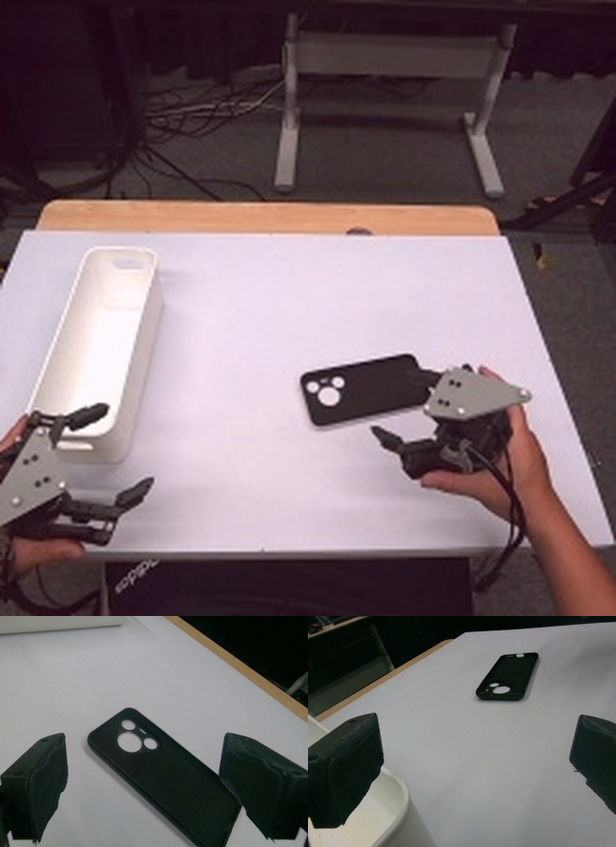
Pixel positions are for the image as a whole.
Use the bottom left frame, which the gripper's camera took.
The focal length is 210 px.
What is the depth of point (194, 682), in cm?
35.1
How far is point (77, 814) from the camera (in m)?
0.18
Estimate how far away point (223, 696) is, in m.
0.34
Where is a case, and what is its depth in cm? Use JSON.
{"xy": [167, 779], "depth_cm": 21.9}
